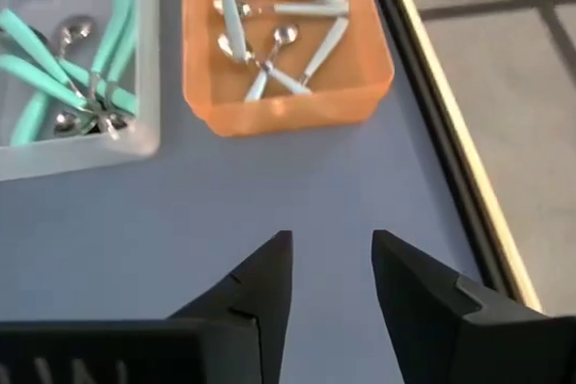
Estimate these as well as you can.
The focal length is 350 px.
Which border of the frame, left or right, lies nearest the handle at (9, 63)?
A) right B) left
B

If you stood in front of the camera facing into its lens, which hand would be on the side of the handle: right or left?
A) right B) left
A

